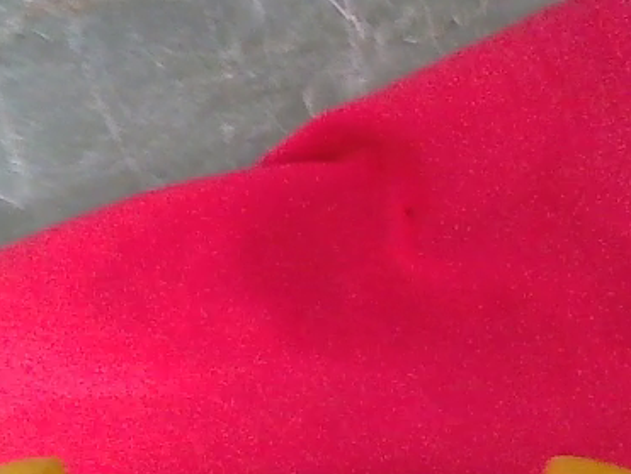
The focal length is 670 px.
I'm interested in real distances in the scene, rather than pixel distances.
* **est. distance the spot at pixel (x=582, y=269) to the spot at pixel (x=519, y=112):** 29 mm
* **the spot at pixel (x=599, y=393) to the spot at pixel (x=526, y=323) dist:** 17 mm
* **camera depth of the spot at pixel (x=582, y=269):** 116 mm
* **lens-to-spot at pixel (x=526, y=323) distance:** 118 mm
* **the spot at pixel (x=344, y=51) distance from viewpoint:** 129 mm
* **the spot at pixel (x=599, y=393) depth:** 116 mm
